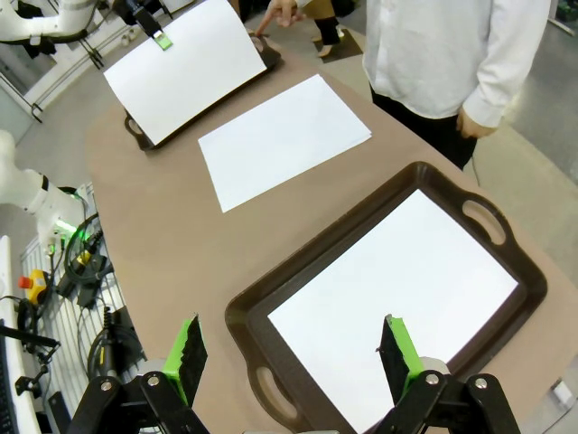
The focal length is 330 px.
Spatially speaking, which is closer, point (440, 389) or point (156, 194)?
point (440, 389)

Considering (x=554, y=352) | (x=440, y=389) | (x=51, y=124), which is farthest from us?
(x=51, y=124)

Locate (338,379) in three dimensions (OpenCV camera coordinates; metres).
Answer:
(0.063, 0.200, 0.392)

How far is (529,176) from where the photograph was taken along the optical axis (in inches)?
49.06

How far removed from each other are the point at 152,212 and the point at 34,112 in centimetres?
443.4

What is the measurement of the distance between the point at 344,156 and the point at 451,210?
20.3cm

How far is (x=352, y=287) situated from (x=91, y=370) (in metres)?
0.666

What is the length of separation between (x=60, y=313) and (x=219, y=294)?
0.632m

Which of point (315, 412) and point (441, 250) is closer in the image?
point (315, 412)

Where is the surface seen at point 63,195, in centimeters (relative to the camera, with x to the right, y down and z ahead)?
(-66.3, -9.0, 79.3)

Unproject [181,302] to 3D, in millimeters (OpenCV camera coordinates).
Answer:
(-179, 126, 513)

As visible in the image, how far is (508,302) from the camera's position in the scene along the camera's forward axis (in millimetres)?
367

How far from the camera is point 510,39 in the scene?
0.389 m

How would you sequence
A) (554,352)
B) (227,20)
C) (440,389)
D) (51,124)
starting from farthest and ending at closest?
(51,124) > (227,20) > (554,352) > (440,389)

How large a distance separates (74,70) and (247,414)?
4601 mm

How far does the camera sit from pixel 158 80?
0.594 m

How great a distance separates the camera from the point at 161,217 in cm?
60.5

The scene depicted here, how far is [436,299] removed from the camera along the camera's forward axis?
0.401 meters

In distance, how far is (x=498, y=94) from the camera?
485mm

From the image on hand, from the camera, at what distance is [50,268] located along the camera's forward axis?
0.825 m

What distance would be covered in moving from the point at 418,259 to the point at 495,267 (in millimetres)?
116

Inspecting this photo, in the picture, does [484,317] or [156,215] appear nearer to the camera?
[484,317]

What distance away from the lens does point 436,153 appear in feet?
1.657
